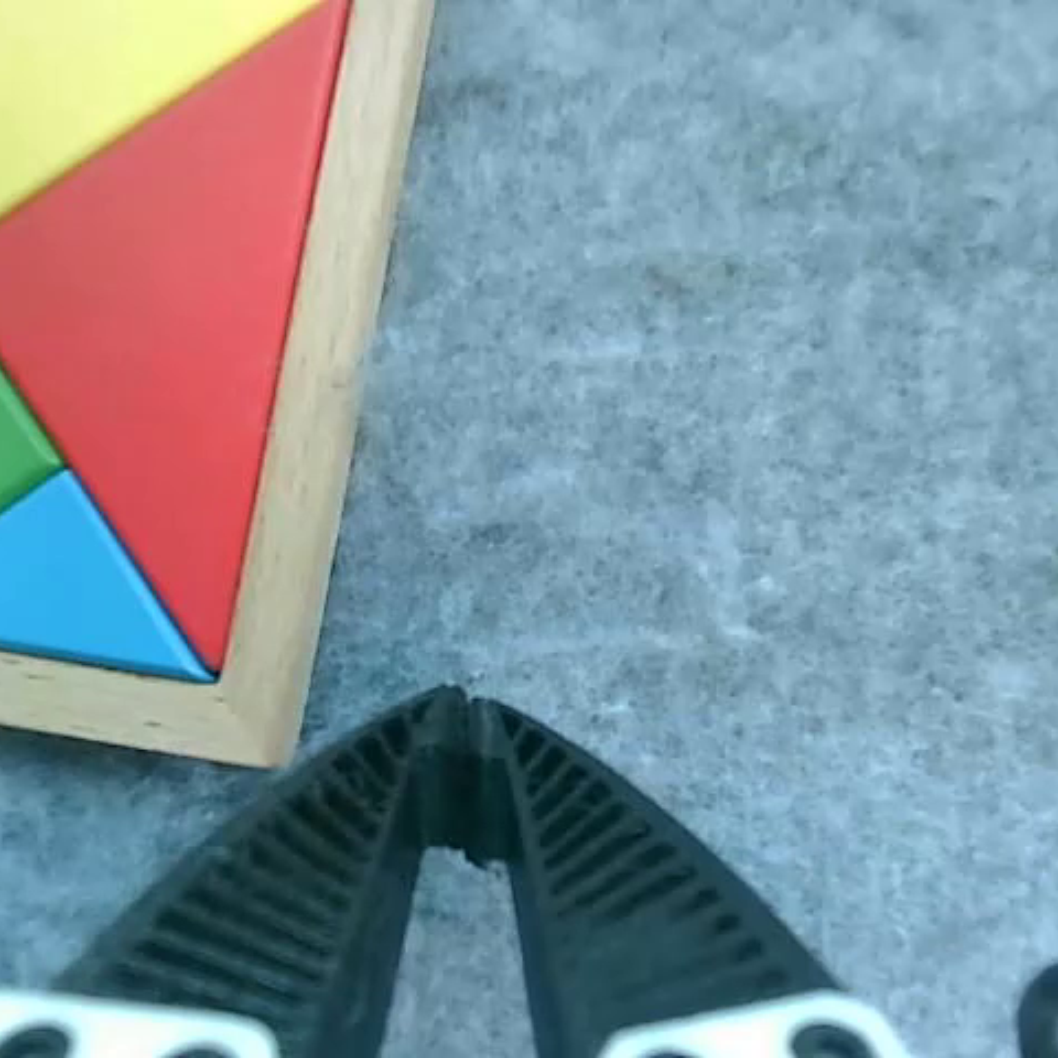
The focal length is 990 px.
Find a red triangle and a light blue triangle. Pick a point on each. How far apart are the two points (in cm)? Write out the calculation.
Red triangle: at (131, 296), depth: about 13.2 cm
Light blue triangle: at (42, 583), depth: about 12.7 cm
Gap in the image plane: about 3.9 cm
Depth gap = 13.2 - 12.7 = 0.5 cm
Straight-line distance = sqrt(gap in the image plane^2 + depth gap^2) = sqrt(3.9^2 + 0.5^2) = 3.9 cm
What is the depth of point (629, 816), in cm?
9.6
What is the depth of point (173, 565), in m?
0.127
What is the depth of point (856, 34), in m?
0.143
